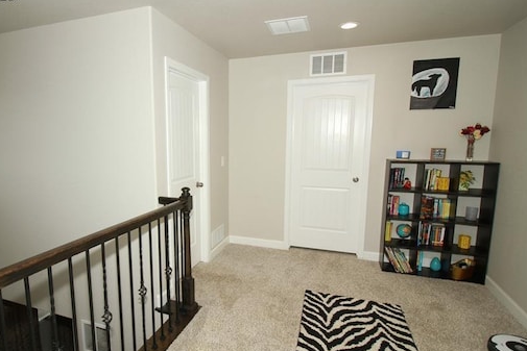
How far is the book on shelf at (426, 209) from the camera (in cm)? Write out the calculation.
Endpoints: (427, 196), (427, 218)
Real span ≈ 23.5 cm
Span in the image = 218 - 196 = 22 px
Focal length ≈ 310 px
Depth = focal length · real span / span in the image = 310 · 23.5 / 22 = 331.1 cm
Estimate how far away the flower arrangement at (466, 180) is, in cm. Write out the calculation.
Endpoints: (466, 169), (466, 190)
Real span ≈ 21.1 cm
Span in the image = 190 - 169 = 21 px
Depth = focal length · real span / span in the image = 310 · 21.1 / 21 = 311.5 cm
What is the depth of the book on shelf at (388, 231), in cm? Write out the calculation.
Endpoints: (389, 221), (387, 241)
Real span ≈ 22.4 cm
Span in the image = √((389 - 387)² + (241 - 221)²) = 20 px
Depth = focal length · real span / span in the image = 310 · 22.4 / 20 = 347.2 cm
